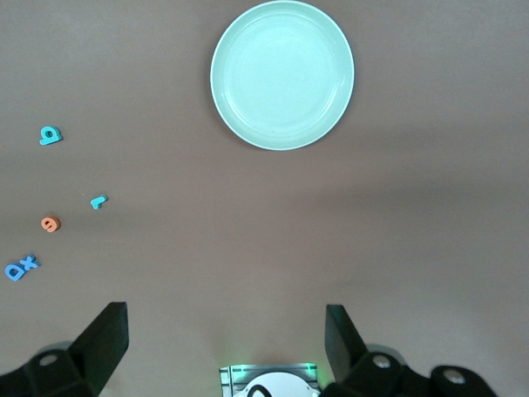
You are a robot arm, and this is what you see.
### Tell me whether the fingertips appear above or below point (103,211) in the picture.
below

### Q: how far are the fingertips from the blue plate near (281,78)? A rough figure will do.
392 millimetres

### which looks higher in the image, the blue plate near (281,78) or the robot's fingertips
the blue plate near (281,78)

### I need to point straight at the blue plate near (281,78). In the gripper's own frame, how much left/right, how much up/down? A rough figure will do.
56 millimetres right, 180 millimetres up

